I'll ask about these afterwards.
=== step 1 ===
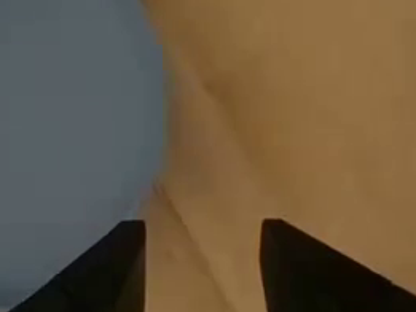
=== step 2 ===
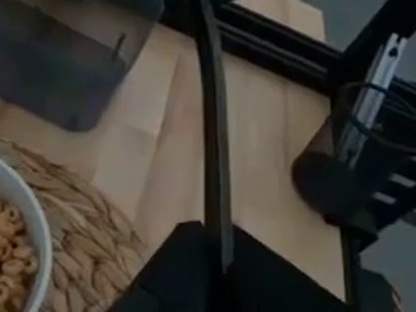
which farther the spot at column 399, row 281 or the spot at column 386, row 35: the spot at column 399, row 281
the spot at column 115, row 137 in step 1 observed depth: 27 centimetres
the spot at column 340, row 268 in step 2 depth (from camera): 49 centimetres
